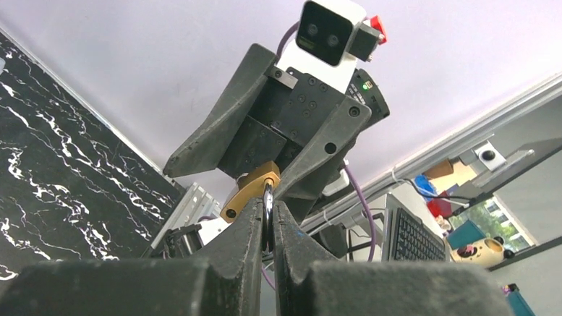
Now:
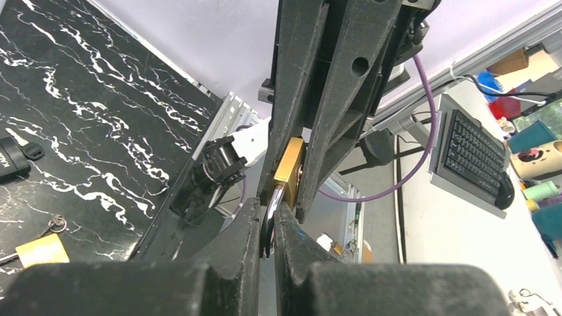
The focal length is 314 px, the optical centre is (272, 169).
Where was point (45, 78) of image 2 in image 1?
[10, 159]
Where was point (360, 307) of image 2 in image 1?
on the gripper
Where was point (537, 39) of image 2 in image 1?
[456, 153]
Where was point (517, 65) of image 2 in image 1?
[445, 171]
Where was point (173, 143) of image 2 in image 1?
[133, 230]
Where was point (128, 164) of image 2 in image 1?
[82, 251]
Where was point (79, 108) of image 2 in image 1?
[40, 190]
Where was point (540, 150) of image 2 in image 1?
[474, 246]
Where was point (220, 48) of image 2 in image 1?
hidden
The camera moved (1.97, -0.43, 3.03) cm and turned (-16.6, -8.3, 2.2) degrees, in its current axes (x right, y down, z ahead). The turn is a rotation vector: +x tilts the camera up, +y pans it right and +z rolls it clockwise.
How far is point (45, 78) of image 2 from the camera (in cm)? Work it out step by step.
Match in image 1: (10, 159)
Lens distortion: small
With the camera's turn undone = (10, 159) rotated by (16.6, 8.3, -2.2) degrees = (68, 79)
Disparity in x = 68 − 45 = 23 px
Pixels from centre = 68 − 272 = -204 px
Depth = (focal length × move right − pixels from centre × move ahead) ÷ disparity = (314 × 1.97 − (-204) × 3.03) ÷ 23 = (618.58 − (-618.12)) ÷ 23 = 1236.7 ÷ 23 = 53.8 cm
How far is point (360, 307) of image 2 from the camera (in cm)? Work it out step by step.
Match in image 1: it moves with the camera, so can't triangulate
Estimated depth ≈ 3.1 cm
